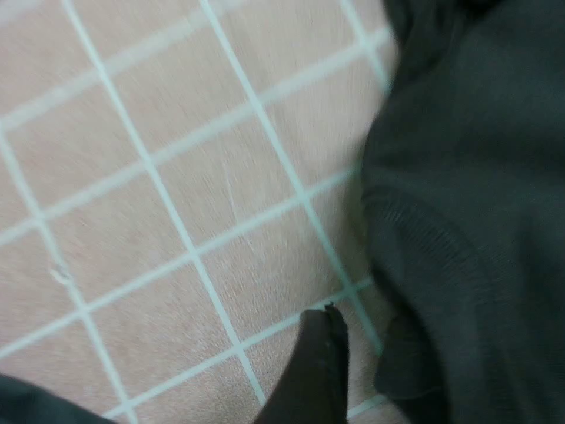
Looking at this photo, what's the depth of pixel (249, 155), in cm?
20 centimetres
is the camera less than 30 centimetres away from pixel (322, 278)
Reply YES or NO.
YES
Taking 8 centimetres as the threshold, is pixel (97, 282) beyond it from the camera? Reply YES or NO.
YES
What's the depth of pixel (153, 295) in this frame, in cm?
20 centimetres
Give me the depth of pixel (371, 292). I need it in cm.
20 centimetres
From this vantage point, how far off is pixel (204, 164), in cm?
20 centimetres
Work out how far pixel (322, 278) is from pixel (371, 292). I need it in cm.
2 centimetres
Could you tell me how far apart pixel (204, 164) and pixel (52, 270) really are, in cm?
7 centimetres
